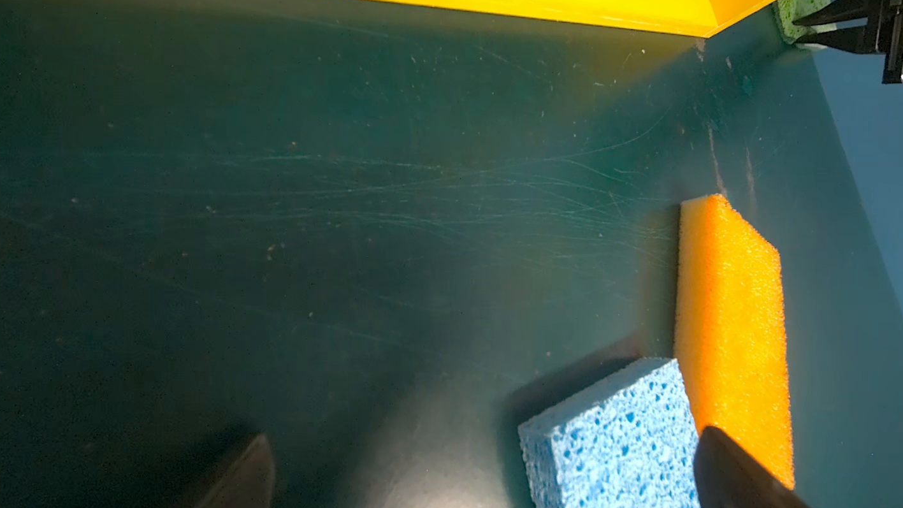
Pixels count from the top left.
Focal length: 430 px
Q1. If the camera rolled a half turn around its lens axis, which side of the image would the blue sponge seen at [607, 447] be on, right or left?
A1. left

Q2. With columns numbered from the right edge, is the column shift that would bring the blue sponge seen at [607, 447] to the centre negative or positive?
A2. positive

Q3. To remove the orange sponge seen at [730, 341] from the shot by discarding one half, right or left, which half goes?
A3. right

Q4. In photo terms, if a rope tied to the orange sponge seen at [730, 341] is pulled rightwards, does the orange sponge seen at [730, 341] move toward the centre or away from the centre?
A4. away from the centre

